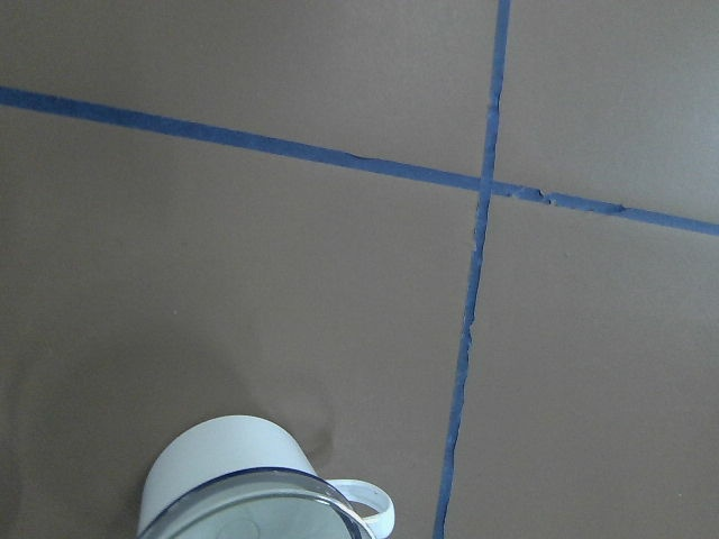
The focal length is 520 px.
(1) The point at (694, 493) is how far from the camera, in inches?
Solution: 17.2 in
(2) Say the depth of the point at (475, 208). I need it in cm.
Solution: 35.2 cm
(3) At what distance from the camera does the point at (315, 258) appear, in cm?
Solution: 32.0 cm
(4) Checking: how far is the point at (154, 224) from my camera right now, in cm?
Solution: 29.2 cm
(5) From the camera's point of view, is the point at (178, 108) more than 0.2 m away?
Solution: yes
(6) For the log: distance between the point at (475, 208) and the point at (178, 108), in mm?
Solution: 196 mm
